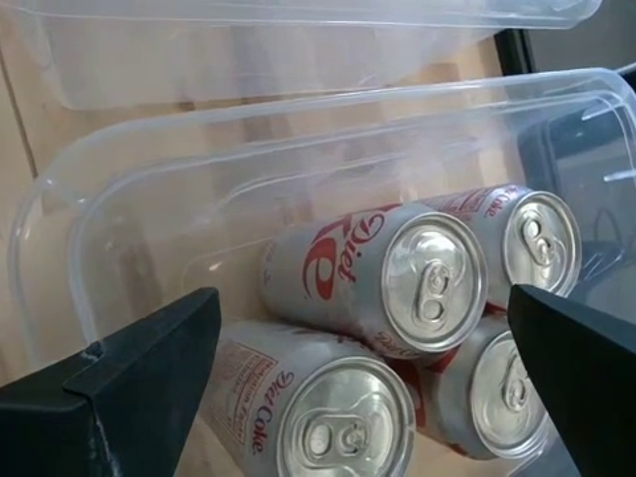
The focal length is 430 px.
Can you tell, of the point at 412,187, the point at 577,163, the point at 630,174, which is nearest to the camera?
the point at 630,174

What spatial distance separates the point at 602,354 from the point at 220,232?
0.213 meters

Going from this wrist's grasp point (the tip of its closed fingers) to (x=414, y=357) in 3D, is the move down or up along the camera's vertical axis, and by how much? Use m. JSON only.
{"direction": "down", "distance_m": 0.030}

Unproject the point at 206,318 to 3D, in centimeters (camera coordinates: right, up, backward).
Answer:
(-2.5, -1.8, -9.8)

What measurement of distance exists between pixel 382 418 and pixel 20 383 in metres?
0.119

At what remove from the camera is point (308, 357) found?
152 mm

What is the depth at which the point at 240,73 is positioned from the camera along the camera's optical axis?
0.268m

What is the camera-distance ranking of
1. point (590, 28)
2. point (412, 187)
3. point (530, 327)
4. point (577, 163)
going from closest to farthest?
point (530, 327) < point (577, 163) < point (412, 187) < point (590, 28)

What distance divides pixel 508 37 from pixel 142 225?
0.331m

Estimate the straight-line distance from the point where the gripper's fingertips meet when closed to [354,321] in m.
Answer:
0.061

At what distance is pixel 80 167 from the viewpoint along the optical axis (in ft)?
0.317

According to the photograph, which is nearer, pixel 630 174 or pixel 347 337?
pixel 347 337

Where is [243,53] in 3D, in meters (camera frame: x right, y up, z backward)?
(-0.047, 0.115, -0.269)

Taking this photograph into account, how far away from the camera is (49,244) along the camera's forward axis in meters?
0.218

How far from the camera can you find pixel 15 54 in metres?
0.217

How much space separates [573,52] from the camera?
5.876 feet

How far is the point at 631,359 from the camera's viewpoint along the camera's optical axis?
0.068 meters

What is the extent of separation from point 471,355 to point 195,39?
23.0 cm

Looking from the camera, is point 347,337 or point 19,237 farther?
point 19,237

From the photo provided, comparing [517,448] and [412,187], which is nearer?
[517,448]

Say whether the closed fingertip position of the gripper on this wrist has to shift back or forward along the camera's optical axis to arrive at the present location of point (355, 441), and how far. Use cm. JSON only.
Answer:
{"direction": "forward", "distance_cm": 3.9}

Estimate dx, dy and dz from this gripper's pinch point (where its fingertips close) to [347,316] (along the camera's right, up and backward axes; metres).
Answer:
(-0.003, -0.013, -0.061)

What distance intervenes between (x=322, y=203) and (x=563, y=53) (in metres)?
1.952

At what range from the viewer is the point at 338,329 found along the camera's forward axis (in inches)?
7.09

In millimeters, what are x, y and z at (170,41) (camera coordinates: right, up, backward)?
(-85, 114, -250)

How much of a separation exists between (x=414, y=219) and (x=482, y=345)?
0.063m

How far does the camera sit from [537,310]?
0.307 feet
